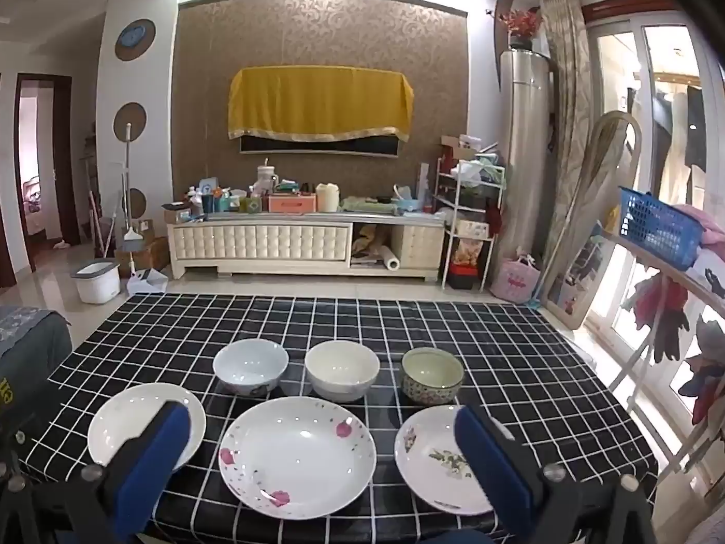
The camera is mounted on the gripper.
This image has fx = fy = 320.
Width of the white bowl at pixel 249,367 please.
~0.113m
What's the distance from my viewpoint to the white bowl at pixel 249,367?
~0.498m
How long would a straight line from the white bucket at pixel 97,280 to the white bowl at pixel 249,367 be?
~1.572m
